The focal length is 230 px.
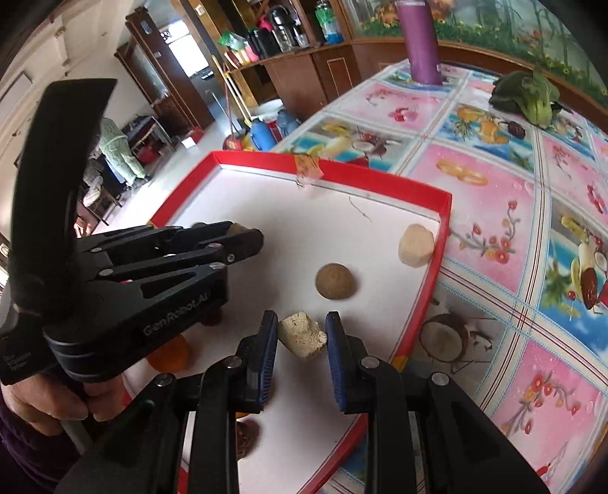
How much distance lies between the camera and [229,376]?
7.1 centimetres

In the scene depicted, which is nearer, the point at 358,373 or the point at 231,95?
the point at 358,373

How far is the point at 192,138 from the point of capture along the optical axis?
8.768 ft

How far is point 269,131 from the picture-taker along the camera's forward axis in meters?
1.487

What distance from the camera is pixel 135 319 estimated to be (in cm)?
6.1

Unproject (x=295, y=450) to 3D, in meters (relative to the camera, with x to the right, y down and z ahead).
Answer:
(-0.004, 0.111, 0.100)

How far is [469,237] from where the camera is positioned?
0.464 feet

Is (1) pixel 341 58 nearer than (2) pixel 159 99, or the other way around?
(1) pixel 341 58

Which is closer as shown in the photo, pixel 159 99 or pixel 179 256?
pixel 179 256

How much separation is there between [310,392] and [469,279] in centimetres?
12.5

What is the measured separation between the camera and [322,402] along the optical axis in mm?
114

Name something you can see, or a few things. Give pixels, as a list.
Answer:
- window (187, 49)

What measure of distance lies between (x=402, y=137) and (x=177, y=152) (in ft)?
11.658

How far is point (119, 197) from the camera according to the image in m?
2.740

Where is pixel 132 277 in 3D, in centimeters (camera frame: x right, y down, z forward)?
(-7.8, 0.9, 8.7)

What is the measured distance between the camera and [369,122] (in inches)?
10.01

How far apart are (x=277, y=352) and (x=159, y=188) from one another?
2922 millimetres
